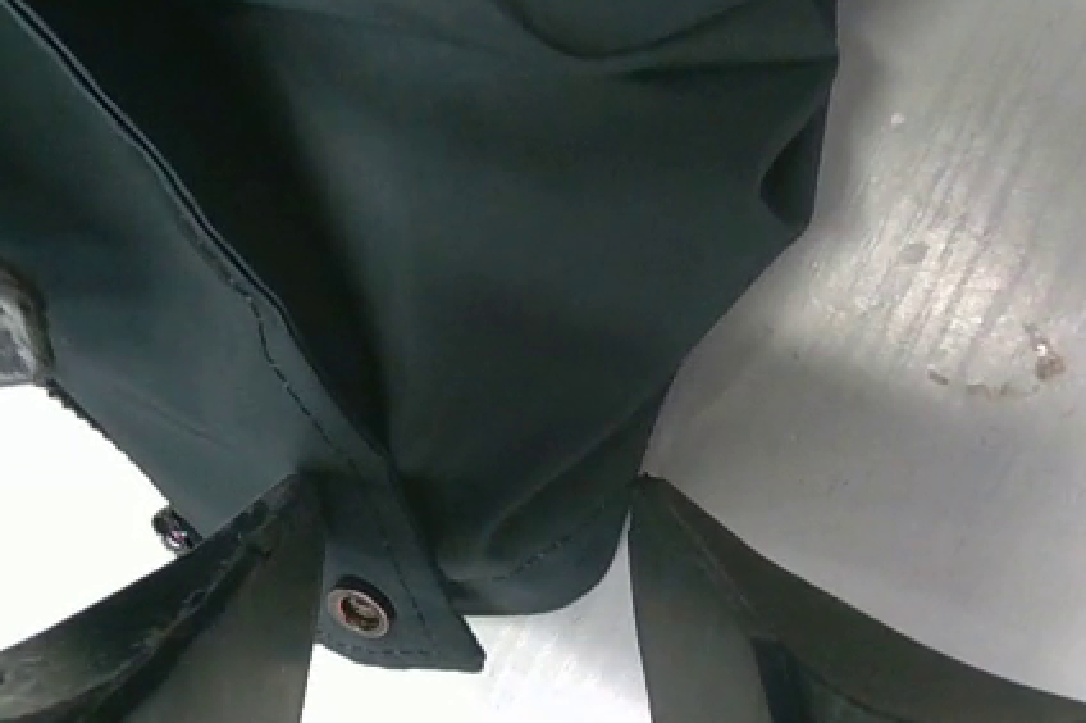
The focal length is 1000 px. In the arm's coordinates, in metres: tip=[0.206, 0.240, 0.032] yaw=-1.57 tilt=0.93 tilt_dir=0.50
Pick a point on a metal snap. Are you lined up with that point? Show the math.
Metal snap: pixel (354, 611)
Spot straight below the gripper: (475, 502)
Gap right in the picture ~ -0.017 m
Gap up in the picture ~ -0.018 m
Picture right, in the arm's axes = (cos(yaw), sin(yaw)) = (cos(-1.57), sin(-1.57)) = (0.001, -1.000)
Picture up, in the arm's axes = (-sin(yaw), cos(yaw)) = (1.000, 0.001)
Move = gap right * picture right + gap up * picture up = -0.017 * (0.001, -1.000) + (-0.018) * (1.000, 0.001) = (-0.018, 0.017) m
New position = tip + move = (0.206, 0.240) + (-0.018, 0.017) = (0.188, 0.257) m
Distance to move = sqrt((-0.018)**2 + 0.017**2) = 0.025 m
Lined up (within 0.02 m)? 0.025 >= 0.02, so no
